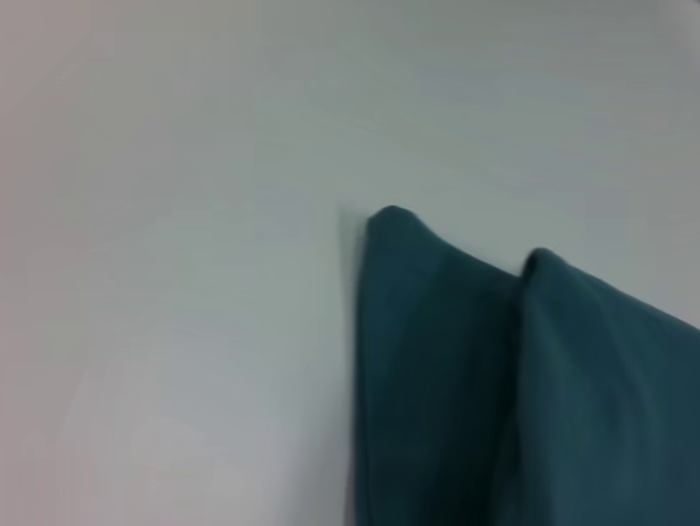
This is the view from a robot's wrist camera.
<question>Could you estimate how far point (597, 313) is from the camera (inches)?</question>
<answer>It's about 14.2 in away.</answer>
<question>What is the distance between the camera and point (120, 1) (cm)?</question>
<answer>Estimated at 35.0 cm.</answer>
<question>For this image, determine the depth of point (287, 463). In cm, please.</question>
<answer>Close to 23.3 cm.</answer>
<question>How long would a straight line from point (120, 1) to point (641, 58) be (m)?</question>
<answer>They're about 0.482 m apart.</answer>
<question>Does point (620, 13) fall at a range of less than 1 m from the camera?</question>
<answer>Yes.</answer>
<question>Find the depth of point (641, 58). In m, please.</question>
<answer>0.680 m from the camera.</answer>
